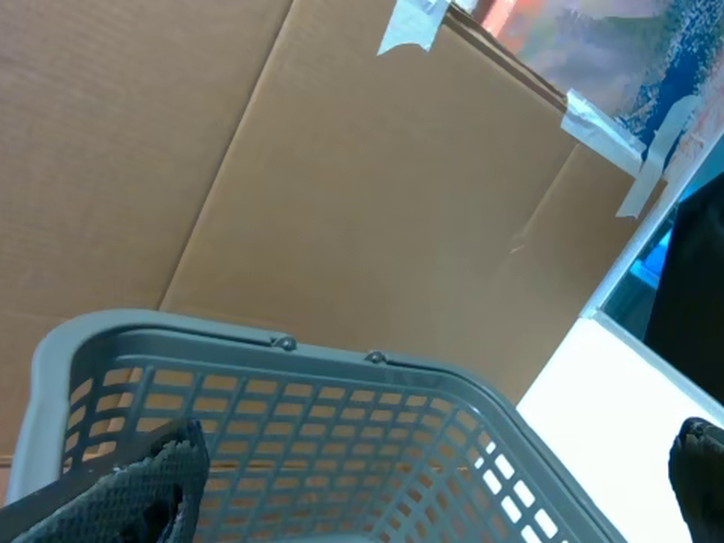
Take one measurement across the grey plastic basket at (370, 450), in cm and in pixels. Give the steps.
Physical size ~ 43.8 cm
Opposite edges: (30, 400), (586, 495)
Size in pixels = sqrt((586 - 30)**2 + (495 - 400)**2) = 564 px
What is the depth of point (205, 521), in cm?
46.1
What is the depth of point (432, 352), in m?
0.675
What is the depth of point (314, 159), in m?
0.459
